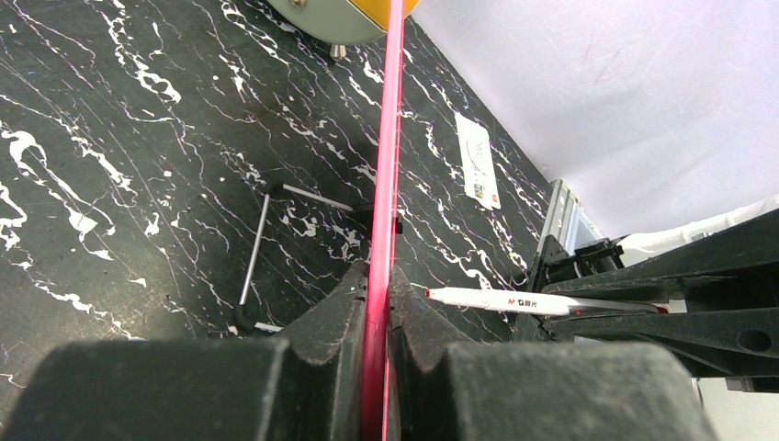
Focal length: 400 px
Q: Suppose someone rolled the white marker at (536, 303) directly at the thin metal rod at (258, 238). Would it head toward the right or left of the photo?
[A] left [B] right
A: [A]
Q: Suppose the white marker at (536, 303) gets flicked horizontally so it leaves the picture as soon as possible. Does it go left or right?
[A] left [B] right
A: [B]
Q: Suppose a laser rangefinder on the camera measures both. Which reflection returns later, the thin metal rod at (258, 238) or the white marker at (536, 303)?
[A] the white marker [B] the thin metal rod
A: [B]
